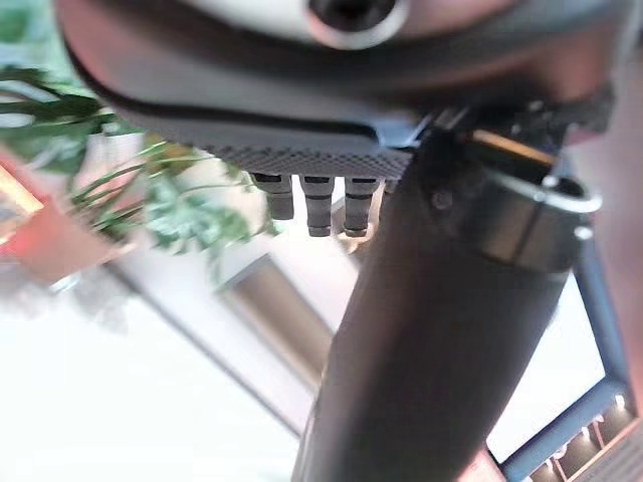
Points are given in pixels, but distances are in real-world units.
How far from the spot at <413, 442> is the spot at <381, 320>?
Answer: ~0.029 m
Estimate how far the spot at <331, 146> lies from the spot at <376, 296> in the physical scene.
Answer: Around 0.033 m, point to point.
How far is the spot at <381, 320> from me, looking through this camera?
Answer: 0.066 m.
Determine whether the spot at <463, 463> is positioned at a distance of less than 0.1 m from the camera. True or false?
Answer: true
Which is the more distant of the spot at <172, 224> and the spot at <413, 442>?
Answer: The farther one is the spot at <172, 224>.
